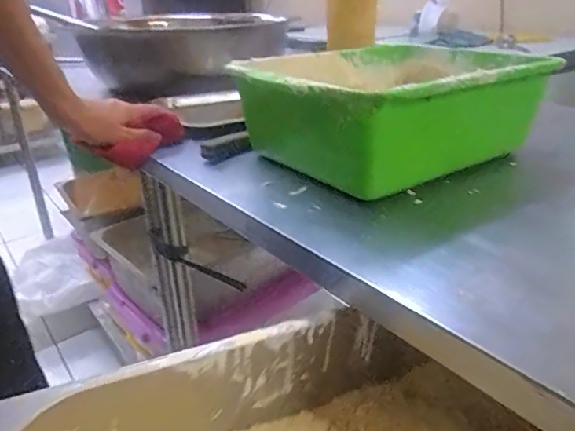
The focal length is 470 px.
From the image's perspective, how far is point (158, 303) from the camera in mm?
920

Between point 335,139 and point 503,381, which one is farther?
point 335,139

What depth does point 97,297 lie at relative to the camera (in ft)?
5.306

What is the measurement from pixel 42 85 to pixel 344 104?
14.57 inches

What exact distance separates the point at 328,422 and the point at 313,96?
1.016 feet

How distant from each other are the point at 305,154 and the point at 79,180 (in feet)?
3.498

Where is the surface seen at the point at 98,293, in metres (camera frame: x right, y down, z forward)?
(-0.650, 0.267, 1.615)

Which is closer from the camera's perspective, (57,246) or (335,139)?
(335,139)

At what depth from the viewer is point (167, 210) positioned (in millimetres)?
717

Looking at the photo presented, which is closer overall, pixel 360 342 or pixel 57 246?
pixel 360 342

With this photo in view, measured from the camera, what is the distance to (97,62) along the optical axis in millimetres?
1074

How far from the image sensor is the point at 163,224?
733 millimetres

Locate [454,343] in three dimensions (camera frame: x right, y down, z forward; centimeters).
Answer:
(10.8, 8.3, 30.4)

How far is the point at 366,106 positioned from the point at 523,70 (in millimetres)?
202

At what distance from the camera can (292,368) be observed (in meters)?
0.406

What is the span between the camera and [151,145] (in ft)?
2.208

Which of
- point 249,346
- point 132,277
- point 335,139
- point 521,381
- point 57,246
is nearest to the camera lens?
point 521,381

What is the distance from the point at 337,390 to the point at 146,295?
600mm

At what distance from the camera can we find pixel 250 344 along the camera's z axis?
371mm

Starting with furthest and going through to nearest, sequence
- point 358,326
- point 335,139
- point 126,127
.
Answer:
point 126,127
point 335,139
point 358,326

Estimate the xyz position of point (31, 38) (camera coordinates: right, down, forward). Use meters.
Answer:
(-0.288, -0.199, 0.524)

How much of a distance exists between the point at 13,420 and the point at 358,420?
28.8 centimetres

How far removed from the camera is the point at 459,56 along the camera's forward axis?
2.193 ft
